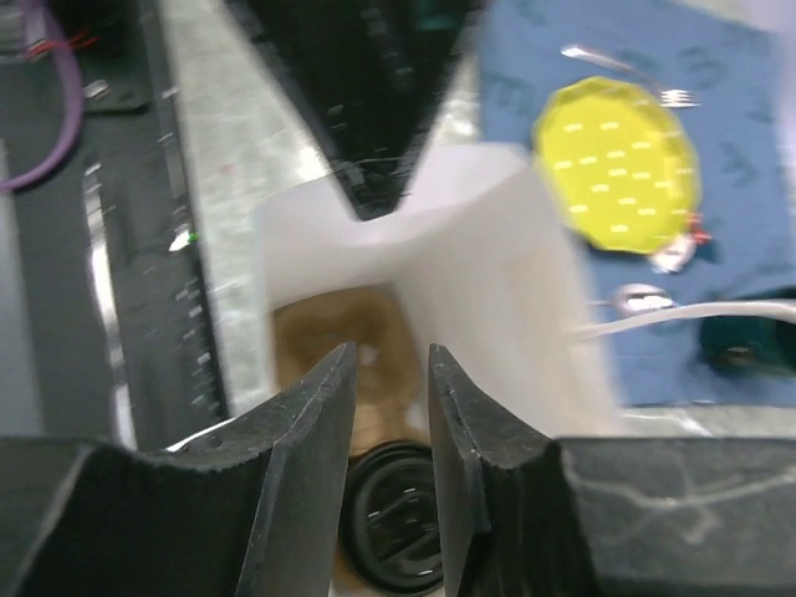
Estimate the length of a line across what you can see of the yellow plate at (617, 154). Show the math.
Real size ~ 19.5 cm
Opposite edges: (583, 80), (659, 248)
Apparent size = sqrt((659 - 583)**2 + (248 - 80)**2) = 184 px
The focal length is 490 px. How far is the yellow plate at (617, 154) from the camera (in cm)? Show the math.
Depth = focal length * real size / apparent size = 490 * 19.5 / 184 = 51.9 cm
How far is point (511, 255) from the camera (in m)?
0.214
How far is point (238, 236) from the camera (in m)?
0.412
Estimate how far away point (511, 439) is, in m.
0.079
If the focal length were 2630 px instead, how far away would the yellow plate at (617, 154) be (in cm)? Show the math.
Depth = focal length * real size / apparent size = 2630 * 19.5 / 184 = 278.7 cm
